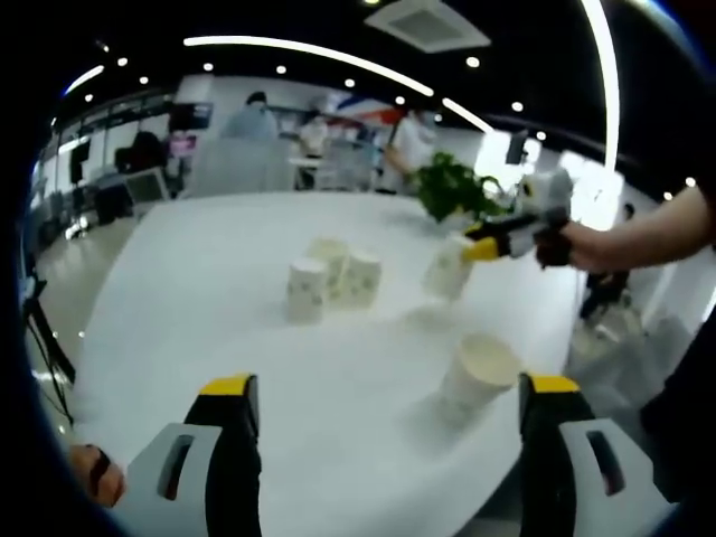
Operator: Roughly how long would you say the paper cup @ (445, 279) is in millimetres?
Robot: I make the paper cup @ (445, 279) about 91 millimetres.
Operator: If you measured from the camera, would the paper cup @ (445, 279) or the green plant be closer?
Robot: I'd say the paper cup.
